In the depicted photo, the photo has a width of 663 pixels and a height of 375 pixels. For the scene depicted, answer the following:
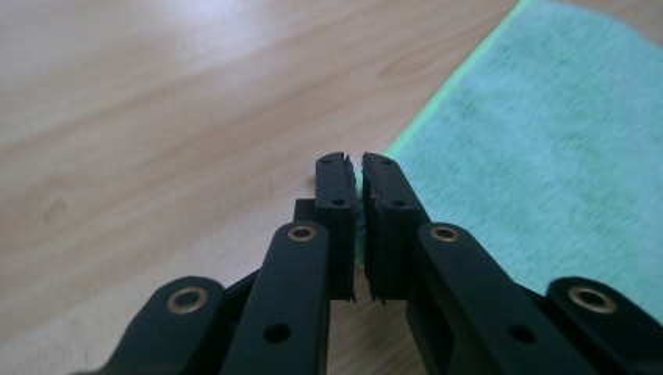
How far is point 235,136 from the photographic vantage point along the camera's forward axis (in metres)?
0.154

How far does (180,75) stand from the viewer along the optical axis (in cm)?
16.8

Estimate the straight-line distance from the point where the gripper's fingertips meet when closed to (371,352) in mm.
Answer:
52

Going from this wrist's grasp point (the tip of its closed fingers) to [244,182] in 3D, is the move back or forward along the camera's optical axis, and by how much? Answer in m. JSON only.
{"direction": "forward", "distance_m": 0.032}

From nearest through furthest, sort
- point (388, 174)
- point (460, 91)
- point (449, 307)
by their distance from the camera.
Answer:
1. point (449, 307)
2. point (388, 174)
3. point (460, 91)

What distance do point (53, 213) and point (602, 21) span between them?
1.031 ft

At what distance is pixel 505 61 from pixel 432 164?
89 millimetres

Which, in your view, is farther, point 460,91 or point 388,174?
point 460,91

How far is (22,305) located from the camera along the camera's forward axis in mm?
116

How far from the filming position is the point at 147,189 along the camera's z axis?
5.47 inches

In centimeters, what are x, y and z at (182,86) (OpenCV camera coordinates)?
(-7.2, -4.9, 16.5)

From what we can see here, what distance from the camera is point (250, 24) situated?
18.8cm

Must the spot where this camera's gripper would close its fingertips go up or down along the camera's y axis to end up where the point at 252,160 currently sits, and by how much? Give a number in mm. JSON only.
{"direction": "up", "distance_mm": 18}

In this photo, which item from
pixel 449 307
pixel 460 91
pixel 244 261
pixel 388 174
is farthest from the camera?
pixel 460 91

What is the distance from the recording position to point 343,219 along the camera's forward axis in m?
0.087

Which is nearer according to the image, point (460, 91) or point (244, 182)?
point (244, 182)

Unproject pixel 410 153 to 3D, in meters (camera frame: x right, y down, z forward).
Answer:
(0.036, -0.015, 0.153)

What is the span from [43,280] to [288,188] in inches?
3.71

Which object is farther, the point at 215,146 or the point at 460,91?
the point at 460,91

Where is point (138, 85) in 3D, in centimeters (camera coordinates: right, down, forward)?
(-9.3, -4.9, 16.3)

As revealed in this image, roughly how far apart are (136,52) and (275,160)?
0.097 m

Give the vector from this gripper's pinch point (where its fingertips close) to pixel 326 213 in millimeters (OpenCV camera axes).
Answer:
(-12, 0, -26)

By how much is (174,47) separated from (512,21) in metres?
0.198

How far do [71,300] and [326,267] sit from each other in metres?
0.106

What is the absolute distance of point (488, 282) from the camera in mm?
62

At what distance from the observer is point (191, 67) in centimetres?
17.1

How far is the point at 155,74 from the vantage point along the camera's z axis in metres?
0.167
